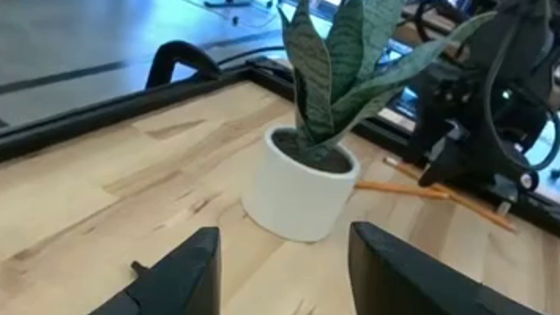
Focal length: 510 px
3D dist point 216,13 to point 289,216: 4.59 m
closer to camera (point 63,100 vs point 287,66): point 287,66
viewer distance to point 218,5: 5.00 m
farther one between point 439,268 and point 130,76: point 130,76
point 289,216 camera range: 0.47 m
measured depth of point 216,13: 4.79 m
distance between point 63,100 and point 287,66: 1.82 m
